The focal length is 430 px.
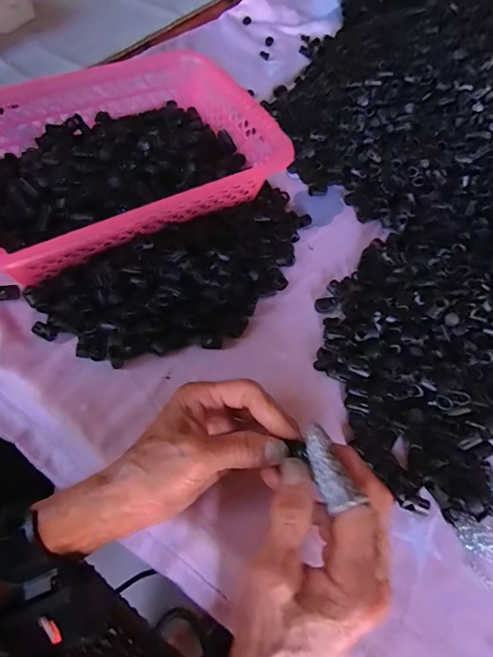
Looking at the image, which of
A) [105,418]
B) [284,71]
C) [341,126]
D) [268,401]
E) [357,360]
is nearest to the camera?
[268,401]

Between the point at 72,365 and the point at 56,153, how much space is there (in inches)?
7.89

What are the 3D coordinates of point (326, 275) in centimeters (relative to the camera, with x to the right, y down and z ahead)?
(7.8, -5.3, 43.3)

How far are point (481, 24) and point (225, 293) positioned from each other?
466 millimetres

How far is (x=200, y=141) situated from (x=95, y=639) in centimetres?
53.8

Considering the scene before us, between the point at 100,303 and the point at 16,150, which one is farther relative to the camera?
the point at 16,150

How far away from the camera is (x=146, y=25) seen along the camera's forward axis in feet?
2.197

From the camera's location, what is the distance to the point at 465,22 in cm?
52.9

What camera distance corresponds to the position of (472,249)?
429 mm

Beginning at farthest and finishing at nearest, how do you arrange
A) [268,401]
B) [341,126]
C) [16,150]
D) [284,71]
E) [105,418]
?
[284,71] > [341,126] > [16,150] > [105,418] > [268,401]

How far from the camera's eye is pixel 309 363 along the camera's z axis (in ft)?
1.252

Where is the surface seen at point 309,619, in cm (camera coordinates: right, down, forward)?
(3.0, 14.1, 22.5)

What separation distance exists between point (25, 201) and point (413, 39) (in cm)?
49.4

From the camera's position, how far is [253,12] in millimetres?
650

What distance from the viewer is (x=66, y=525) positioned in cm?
27.8

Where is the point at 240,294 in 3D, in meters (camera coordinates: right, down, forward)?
(-0.007, -0.031, 0.391)

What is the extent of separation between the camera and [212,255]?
393mm

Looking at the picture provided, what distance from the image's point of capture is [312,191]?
19.14 inches

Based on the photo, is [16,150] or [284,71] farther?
[284,71]

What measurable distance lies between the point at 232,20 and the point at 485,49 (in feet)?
1.202

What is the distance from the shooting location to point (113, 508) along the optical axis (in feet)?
0.886

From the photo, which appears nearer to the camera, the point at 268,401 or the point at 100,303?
the point at 268,401

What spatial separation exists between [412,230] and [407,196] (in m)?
0.042
